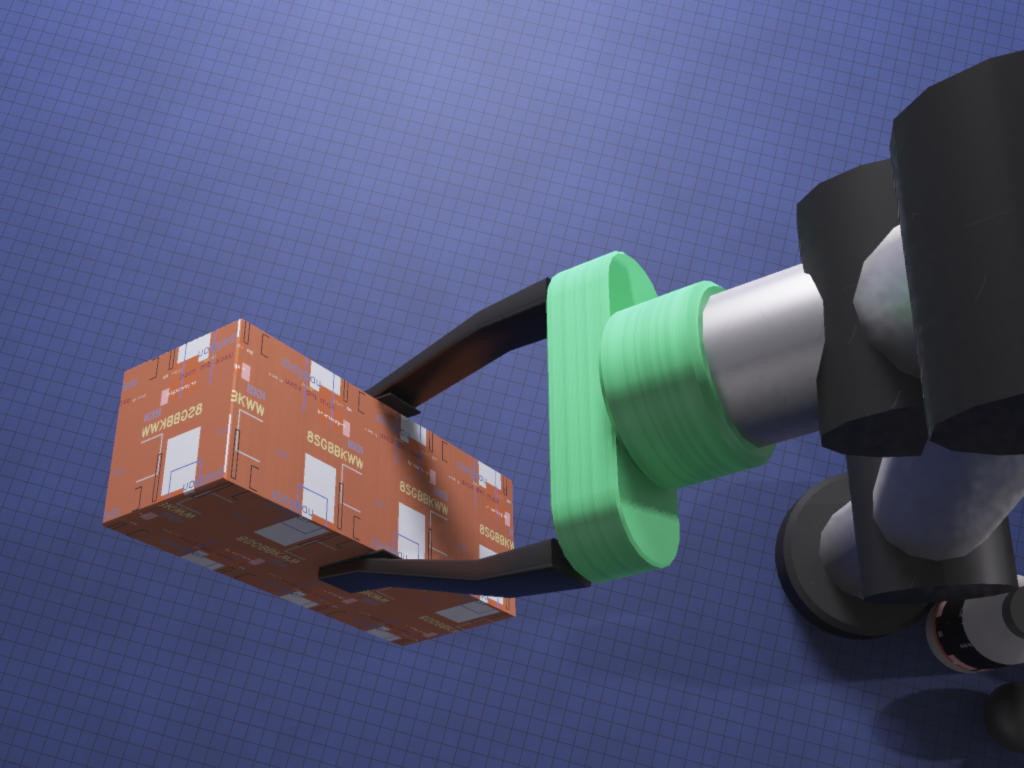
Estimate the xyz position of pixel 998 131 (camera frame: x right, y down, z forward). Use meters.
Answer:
(0.119, -0.062, 0.321)

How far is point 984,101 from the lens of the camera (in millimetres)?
325

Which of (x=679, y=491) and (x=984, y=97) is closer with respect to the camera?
(x=984, y=97)

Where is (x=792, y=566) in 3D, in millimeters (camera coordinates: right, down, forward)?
(175, 114, 817)

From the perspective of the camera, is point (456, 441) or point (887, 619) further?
point (456, 441)

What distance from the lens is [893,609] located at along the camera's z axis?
0.809 meters

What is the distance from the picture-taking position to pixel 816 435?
0.876 m

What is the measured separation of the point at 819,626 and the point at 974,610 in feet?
0.345

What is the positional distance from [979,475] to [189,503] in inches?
11.65

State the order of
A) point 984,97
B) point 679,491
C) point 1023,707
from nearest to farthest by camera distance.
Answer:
point 984,97 → point 1023,707 → point 679,491

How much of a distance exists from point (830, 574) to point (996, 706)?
4.95 inches

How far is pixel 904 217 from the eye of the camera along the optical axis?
352 millimetres

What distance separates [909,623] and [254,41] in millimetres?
607

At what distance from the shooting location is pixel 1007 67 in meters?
0.323

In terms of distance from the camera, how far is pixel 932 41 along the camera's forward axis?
0.960 meters

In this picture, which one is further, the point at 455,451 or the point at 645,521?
the point at 455,451

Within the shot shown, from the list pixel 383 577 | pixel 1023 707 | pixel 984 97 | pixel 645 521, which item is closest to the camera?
pixel 984 97

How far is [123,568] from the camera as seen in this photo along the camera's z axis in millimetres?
849

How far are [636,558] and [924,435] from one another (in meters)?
0.111

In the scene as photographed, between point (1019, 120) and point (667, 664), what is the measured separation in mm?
569

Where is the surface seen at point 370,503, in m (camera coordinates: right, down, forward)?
(-0.061, 0.051, 0.564)

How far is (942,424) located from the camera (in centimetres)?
33.1

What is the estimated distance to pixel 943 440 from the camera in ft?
1.142
